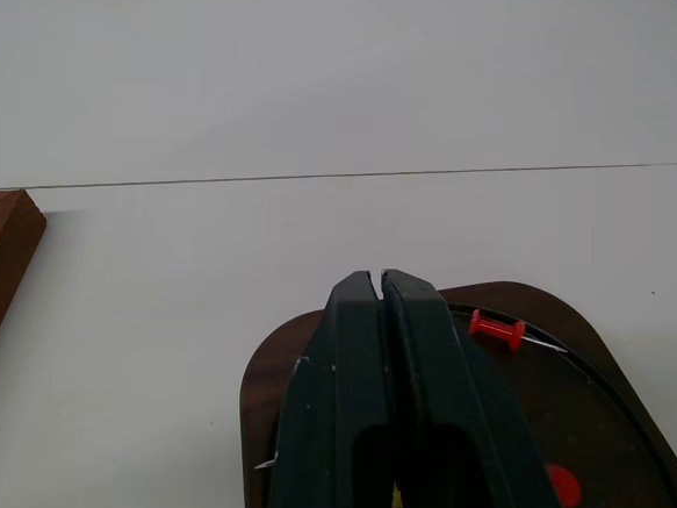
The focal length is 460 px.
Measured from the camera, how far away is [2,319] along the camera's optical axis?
14.1cm

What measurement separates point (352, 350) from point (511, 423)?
23mm

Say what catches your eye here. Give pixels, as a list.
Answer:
- tray [567,396]

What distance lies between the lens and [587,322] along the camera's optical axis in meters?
0.136

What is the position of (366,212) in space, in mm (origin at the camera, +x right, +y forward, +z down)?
(11, 179, -16)

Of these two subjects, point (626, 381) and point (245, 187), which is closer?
point (626, 381)

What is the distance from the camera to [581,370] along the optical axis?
0.129 m

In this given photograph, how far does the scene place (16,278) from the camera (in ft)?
0.482

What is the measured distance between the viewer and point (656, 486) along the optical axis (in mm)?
110

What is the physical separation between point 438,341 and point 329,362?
0.053 feet

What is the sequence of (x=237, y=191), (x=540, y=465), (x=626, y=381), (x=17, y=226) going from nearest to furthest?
1. (x=540, y=465)
2. (x=626, y=381)
3. (x=17, y=226)
4. (x=237, y=191)

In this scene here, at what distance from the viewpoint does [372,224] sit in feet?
0.572

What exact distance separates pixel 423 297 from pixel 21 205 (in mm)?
146

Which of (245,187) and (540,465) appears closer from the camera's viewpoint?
(540,465)

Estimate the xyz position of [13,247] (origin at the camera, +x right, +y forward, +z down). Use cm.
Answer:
(-10.7, 14.6, -0.2)

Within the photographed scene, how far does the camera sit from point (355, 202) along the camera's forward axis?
18.2 centimetres

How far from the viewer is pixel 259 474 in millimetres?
104
